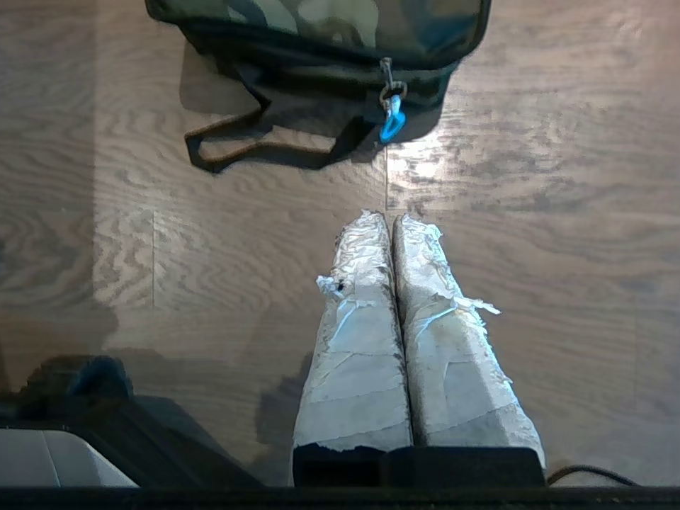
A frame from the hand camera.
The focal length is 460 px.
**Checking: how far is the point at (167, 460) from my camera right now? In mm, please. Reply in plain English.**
Roughly 385 millimeters from the viewpoint.

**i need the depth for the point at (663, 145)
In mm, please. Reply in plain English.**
Approximately 556 millimeters.

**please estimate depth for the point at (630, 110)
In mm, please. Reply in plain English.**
Looks like 558 millimeters.

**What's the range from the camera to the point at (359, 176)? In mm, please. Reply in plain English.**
Approximately 576 millimeters.

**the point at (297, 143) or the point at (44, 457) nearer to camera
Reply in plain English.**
The point at (44, 457), by the look of it.

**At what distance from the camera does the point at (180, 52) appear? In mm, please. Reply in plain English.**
That's 587 millimeters.

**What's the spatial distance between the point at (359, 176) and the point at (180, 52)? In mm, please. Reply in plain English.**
Somewhere around 278 millimeters.

